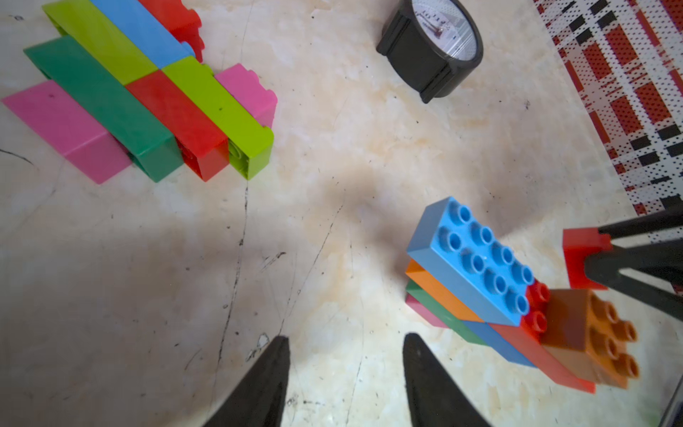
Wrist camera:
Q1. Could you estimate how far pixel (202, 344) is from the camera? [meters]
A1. approx. 0.130 meters

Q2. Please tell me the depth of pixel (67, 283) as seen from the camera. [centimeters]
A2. approx. 11.5 centimeters

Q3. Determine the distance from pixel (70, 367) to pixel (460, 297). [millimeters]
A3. approx. 188 millimeters

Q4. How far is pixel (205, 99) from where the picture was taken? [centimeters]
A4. approx. 13.3 centimeters

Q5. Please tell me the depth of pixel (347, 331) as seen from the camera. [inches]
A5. approx. 6.4 inches

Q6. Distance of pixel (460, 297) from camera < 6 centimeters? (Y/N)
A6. N

